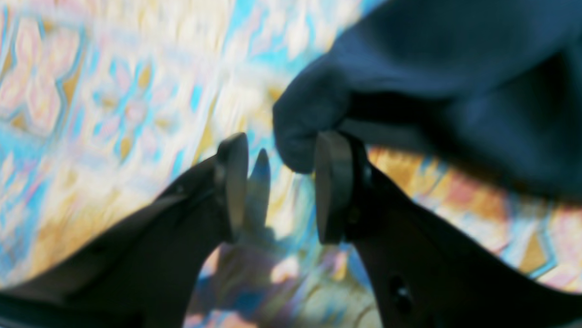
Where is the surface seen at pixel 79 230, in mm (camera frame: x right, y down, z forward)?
(-137, 43, 166)

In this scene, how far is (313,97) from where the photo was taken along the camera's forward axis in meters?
0.130

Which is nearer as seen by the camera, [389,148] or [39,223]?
[389,148]

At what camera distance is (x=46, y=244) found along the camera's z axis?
17.0 cm

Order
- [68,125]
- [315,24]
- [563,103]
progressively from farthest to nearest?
[68,125]
[315,24]
[563,103]

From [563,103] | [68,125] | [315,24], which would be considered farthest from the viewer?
[68,125]

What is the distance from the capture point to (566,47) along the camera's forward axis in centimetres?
11.4

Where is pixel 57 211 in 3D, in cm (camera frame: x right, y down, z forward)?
(-15.7, 3.2, 17.1)

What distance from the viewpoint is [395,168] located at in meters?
0.125

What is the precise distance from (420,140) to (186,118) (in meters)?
0.131

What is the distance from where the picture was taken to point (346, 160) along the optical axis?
0.086m

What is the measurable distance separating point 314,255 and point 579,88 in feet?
0.468

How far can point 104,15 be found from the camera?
177 millimetres

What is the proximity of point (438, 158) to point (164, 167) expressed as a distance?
5.96 inches

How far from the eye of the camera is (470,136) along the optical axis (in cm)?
11.8

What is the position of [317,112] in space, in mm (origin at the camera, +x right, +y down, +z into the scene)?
(13, -26, 130)

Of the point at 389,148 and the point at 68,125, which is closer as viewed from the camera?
the point at 389,148

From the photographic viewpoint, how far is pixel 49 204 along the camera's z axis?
173 millimetres

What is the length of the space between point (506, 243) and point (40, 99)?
299 mm

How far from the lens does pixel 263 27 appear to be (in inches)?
6.05

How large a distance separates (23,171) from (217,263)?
0.159 m

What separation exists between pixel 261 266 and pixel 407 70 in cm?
12.6

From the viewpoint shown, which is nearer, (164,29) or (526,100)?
(526,100)
